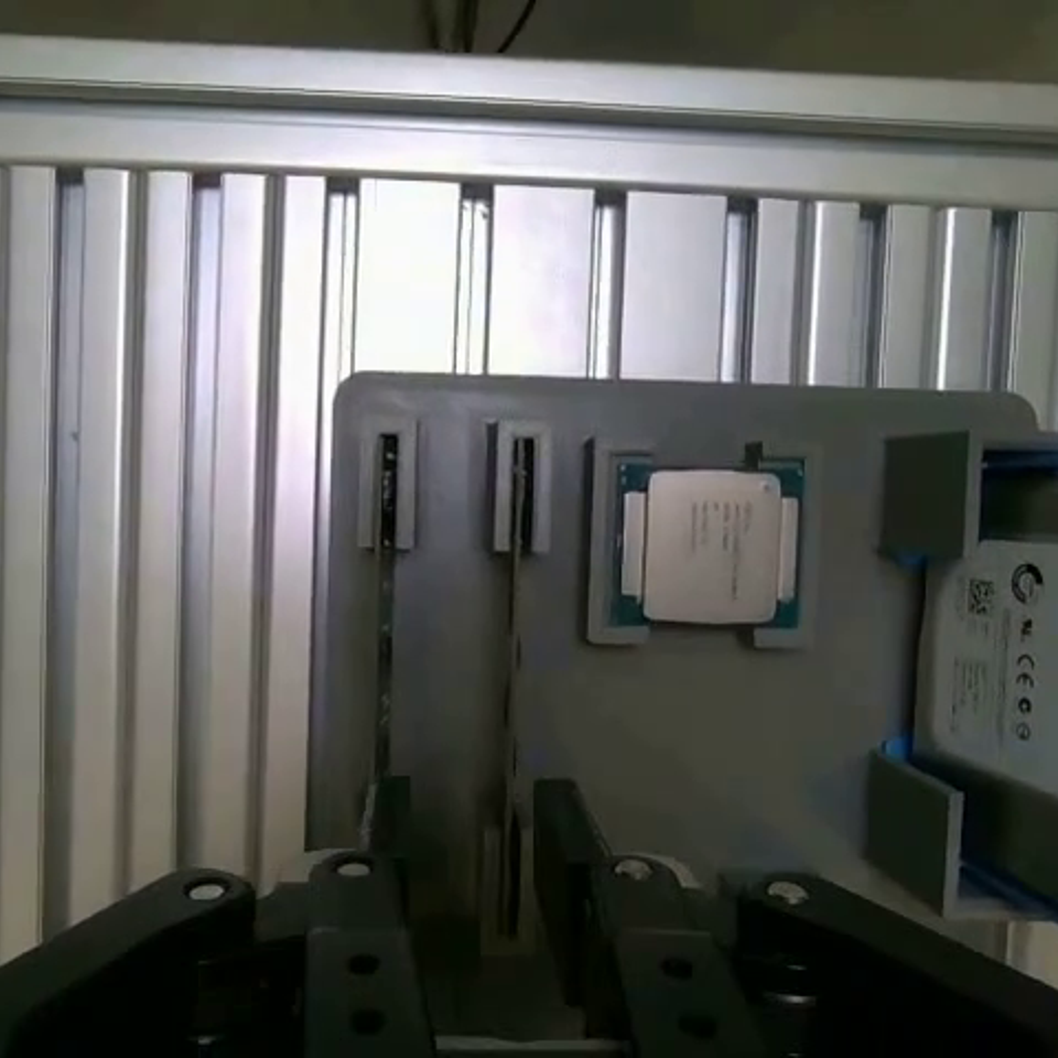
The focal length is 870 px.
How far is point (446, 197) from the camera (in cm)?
25.7
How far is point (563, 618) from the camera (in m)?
0.253
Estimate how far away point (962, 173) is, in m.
0.260
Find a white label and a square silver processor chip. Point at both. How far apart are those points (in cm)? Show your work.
White label: at (1019, 616), depth ≈ 21.1 cm
Square silver processor chip: at (715, 519), depth ≈ 23.9 cm
Offset across the image ≈ 7.0 cm
Depth offset = 23.9 − 21.1 = 2.8 cm
Total distance = √(offset across the image² + depth offset²) = √(7.0² + 2.8²) = 7.5 cm
